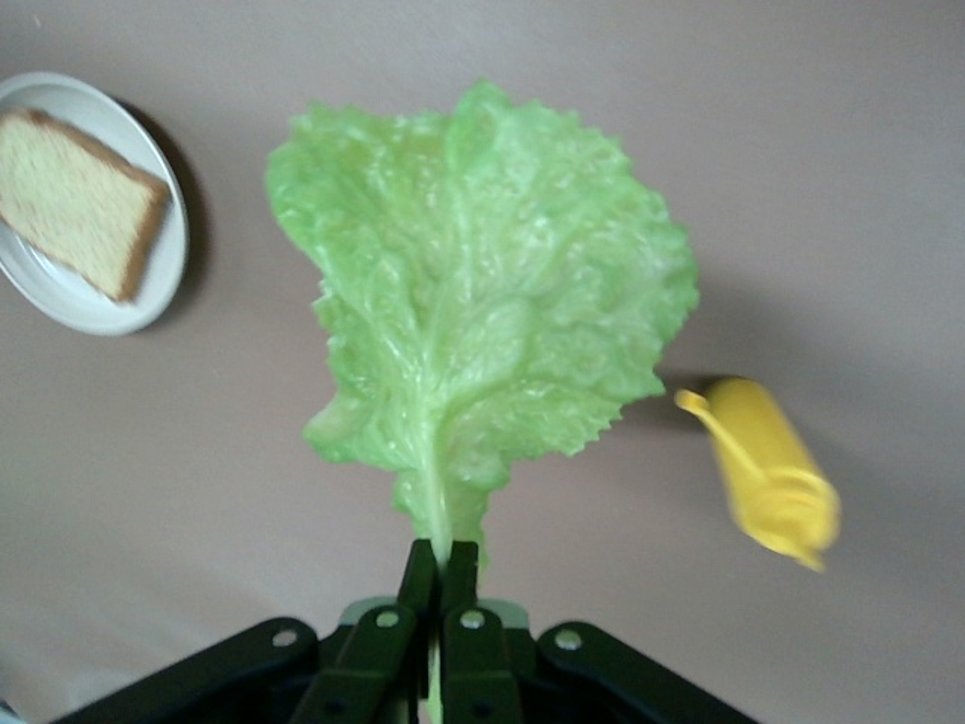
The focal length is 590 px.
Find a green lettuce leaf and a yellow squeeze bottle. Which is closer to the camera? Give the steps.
Green lettuce leaf: pixel (507, 282), depth ≈ 16.0 cm
Yellow squeeze bottle: pixel (786, 506), depth ≈ 28.7 cm
Comparison: 16.0 < 28.7
Closer: green lettuce leaf
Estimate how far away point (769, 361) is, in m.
0.409
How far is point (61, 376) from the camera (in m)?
0.556
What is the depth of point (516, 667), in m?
0.108
